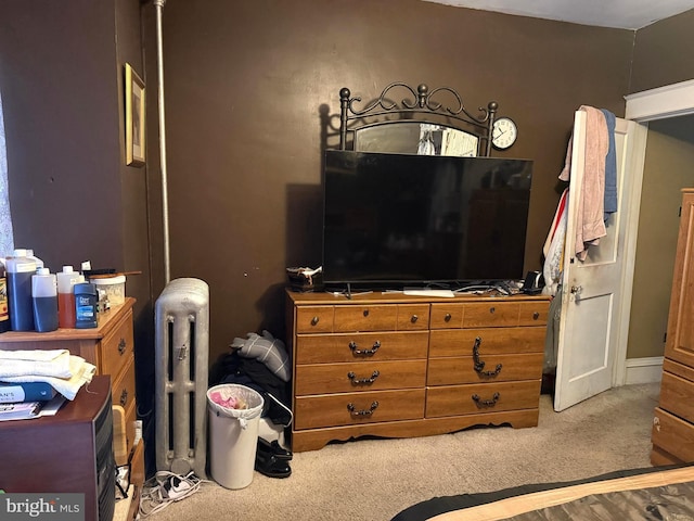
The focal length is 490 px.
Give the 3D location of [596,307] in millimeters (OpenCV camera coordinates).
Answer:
(1730, 326, 3408)

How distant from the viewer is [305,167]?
9.72ft

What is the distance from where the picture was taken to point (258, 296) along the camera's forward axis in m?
2.98

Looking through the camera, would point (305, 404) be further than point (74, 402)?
Yes

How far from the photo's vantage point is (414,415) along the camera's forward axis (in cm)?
277

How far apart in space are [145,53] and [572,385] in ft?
10.8

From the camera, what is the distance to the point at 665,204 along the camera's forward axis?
366cm

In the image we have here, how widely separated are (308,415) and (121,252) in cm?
124

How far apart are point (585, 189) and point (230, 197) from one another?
86.1 inches

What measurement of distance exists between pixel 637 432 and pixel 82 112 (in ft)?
11.1

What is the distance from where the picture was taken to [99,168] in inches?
80.8

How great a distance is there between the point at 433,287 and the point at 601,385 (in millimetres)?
1582

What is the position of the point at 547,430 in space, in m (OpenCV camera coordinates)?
(1.20, 1.02, 2.96)

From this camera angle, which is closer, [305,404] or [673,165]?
[305,404]

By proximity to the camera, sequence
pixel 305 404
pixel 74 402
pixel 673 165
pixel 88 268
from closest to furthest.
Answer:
pixel 74 402 < pixel 88 268 < pixel 305 404 < pixel 673 165

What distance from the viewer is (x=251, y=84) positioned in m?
2.82

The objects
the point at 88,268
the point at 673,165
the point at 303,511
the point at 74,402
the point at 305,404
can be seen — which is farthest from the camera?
the point at 673,165

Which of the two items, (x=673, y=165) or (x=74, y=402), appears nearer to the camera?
(x=74, y=402)

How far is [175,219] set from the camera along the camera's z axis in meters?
2.80

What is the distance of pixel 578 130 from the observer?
9.95 ft

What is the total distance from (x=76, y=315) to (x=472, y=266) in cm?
211

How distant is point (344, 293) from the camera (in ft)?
8.95

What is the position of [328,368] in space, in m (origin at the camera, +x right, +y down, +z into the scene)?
(-0.10, 0.57, 2.60)
